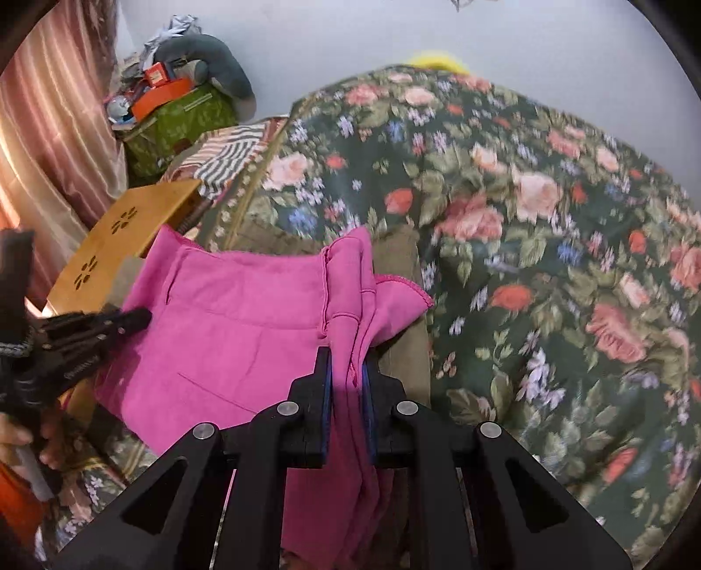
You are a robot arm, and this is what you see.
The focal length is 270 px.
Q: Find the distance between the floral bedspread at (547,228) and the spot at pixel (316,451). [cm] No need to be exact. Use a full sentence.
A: Measured in 3D, the distance from the floral bedspread at (547,228) to the spot at pixel (316,451) is 24 centimeters.
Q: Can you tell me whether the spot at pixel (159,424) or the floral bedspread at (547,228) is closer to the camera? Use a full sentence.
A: Comparing the spot at pixel (159,424) with the floral bedspread at (547,228), the nearer to the camera is the spot at pixel (159,424).
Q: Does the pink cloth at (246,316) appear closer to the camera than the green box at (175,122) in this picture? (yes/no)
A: Yes.
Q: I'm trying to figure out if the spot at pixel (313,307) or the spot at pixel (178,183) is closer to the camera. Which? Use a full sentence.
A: Comparing how far the spot at pixel (313,307) and the spot at pixel (178,183) are from the camera, the nearer is the spot at pixel (313,307).
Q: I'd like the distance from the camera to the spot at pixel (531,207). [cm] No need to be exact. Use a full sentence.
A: The distance from the camera to the spot at pixel (531,207) is 19 centimeters.
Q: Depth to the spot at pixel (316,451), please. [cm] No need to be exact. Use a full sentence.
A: From the viewpoint of this photo, the spot at pixel (316,451) is 6 centimeters away.
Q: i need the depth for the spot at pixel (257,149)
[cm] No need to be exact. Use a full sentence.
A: From the look of it, the spot at pixel (257,149) is 56 centimeters from the camera.
